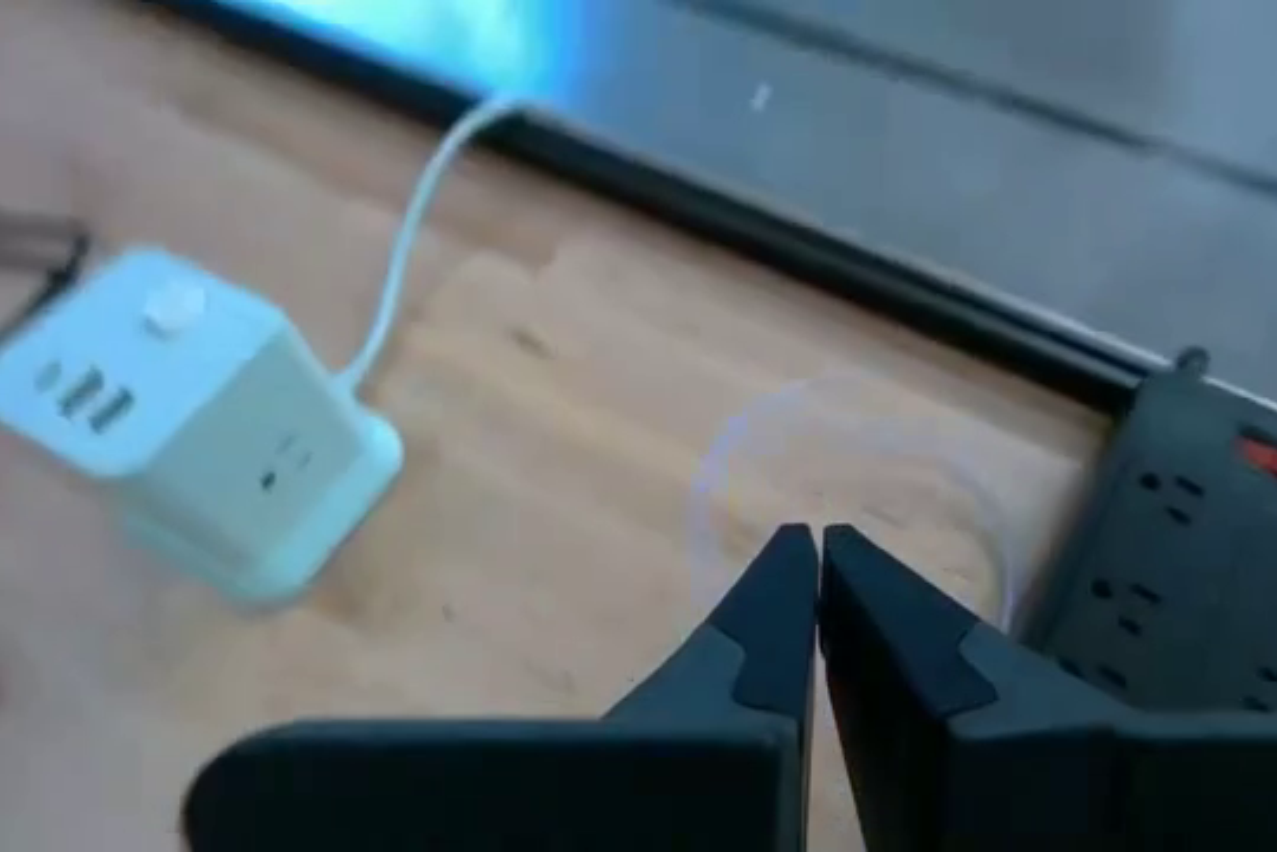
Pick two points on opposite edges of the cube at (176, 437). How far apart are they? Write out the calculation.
True span ≈ 7.1 cm
Edges: (118, 507), (283, 312)
Apparent span = sqrt((283 - 118)^2 + (507 - 312)^2) = 255 px
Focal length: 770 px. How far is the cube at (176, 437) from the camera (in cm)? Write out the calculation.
Depth = focal length * true span / apparent span = 770 * 7.1 / 255 = 21.4 cm
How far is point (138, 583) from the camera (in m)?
0.279
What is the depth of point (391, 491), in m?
0.301
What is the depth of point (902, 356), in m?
0.342
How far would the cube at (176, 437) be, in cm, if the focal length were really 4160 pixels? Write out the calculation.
Depth = focal length * true span / apparent span = 4160 * 7.1 / 255 = 115.8 cm
